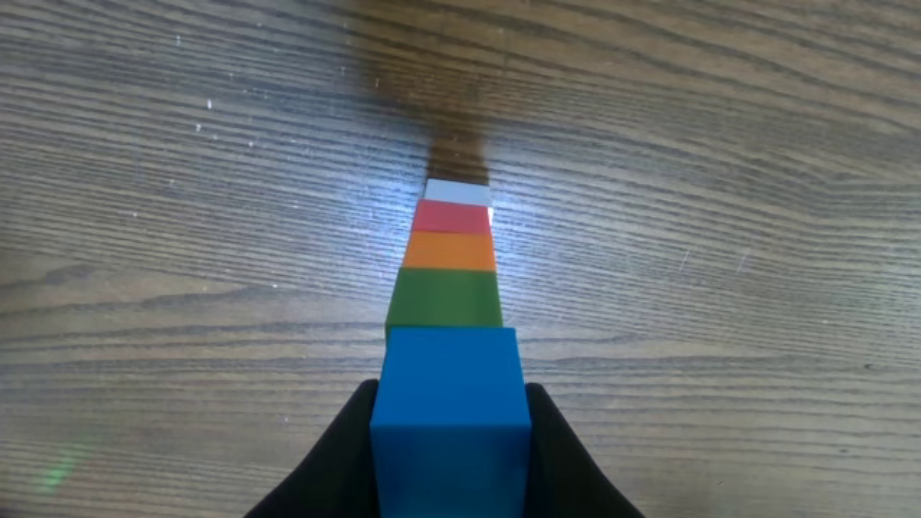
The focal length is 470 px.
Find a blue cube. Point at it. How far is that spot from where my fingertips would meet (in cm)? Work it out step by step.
Where the fingertips would meet: at (459, 408), depth ≈ 9.9 cm
Blue cube: at (452, 417), depth ≈ 7.6 cm
Ahead = object depth - fingertip depth = 7.6 - 9.9 = -2.3 cm
Right of the fingertips ≈ -0.1 cm
Down from the fingertips ≈ -0.6 cm
Straight-line distance = √(ahead² + right² + down²) = √((-2.3)² + (-0.1)² + (-0.6)²) = 2.4 cm
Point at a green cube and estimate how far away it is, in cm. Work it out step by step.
Position in the image: (442, 297)
Edge pixels: (392, 302), (498, 292)
Apparent size = √((498 - 392)² + (302 - 292)²) = 106 px
Physical size ≈ 2.7 cm
Distance = focal length · physical size / apparent size = 470 · 2.7 / 106 = 12.0 cm
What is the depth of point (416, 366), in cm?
8.5
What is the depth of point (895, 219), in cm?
20.2
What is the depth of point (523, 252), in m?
0.209
